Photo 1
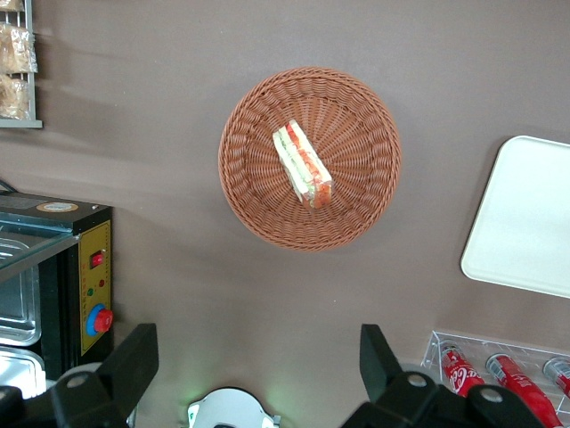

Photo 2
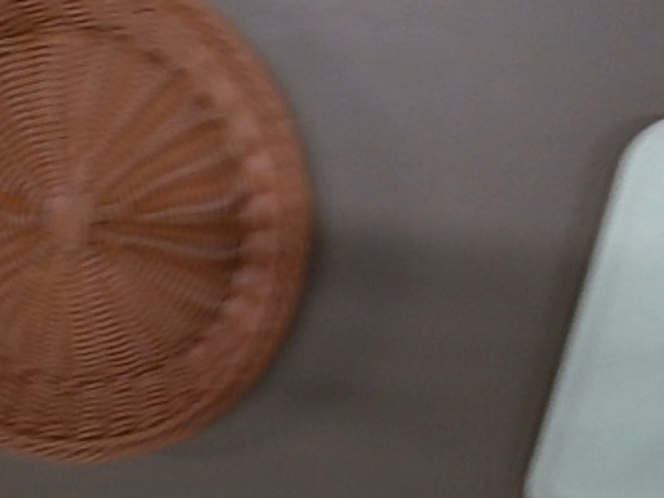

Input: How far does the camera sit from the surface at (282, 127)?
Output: 398mm
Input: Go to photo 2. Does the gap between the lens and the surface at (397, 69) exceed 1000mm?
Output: no
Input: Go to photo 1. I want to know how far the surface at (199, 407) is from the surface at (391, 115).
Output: 688mm
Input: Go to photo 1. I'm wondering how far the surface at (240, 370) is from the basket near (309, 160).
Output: 483mm
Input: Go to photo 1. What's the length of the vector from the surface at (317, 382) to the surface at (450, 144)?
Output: 537mm
